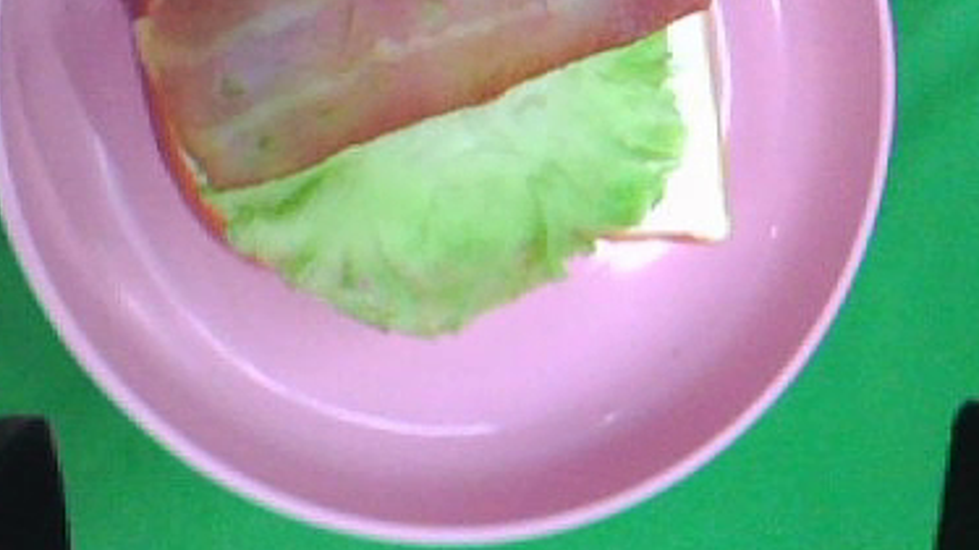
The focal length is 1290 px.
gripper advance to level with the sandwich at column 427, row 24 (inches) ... 6.6
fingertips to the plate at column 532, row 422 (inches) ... 7.5
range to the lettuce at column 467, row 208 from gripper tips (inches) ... 6.6
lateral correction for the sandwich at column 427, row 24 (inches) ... left by 0.5
